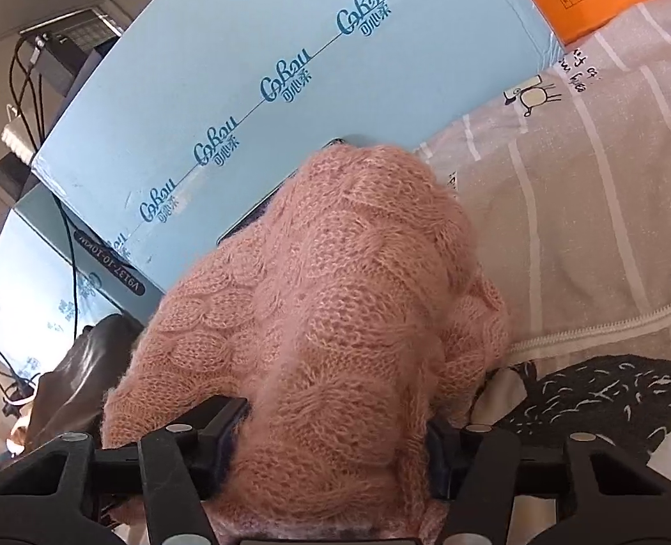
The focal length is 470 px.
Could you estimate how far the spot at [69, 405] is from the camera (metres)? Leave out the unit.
0.41
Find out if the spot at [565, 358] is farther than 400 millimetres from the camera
No.
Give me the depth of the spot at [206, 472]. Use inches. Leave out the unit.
4
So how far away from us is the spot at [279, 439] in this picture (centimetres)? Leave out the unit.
10
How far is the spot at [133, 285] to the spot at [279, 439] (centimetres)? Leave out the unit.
53
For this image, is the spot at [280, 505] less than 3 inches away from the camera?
No.
